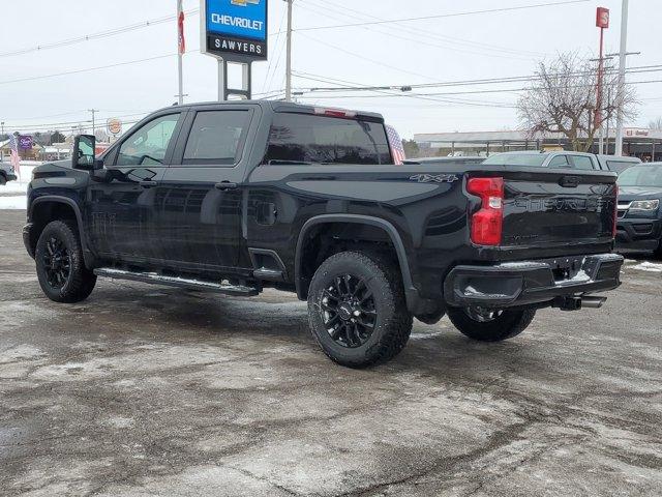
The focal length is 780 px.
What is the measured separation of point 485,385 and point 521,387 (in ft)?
0.76

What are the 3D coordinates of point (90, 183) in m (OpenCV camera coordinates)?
(-2.27, -0.61, 7.38)

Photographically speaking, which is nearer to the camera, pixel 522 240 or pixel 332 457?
pixel 332 457

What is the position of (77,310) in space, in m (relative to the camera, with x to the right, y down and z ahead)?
(-2.44, 0.59, 7.54)

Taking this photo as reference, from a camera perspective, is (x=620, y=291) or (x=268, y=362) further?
(x=620, y=291)

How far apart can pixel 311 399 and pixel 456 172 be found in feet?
5.34

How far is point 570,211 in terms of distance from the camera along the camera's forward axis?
5.29 meters

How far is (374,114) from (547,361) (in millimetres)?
2773

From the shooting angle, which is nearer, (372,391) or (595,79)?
(372,391)

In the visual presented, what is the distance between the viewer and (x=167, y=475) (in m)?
3.50

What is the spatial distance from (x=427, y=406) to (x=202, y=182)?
2.75m

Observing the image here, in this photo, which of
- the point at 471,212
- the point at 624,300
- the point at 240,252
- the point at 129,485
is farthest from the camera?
the point at 624,300

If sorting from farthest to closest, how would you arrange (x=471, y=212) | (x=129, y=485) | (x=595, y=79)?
(x=595, y=79), (x=471, y=212), (x=129, y=485)

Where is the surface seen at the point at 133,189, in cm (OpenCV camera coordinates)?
(-173, -51, 688)

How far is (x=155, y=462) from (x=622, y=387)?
312 centimetres

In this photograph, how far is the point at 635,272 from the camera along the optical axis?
1134 cm

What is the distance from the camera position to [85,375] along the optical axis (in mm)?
5137

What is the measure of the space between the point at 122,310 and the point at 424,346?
3.09 metres

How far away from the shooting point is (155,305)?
793cm

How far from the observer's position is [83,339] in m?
6.25

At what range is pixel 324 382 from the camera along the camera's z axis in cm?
508

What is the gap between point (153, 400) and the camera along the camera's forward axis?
4.61 metres

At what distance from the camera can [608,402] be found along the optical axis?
482 centimetres
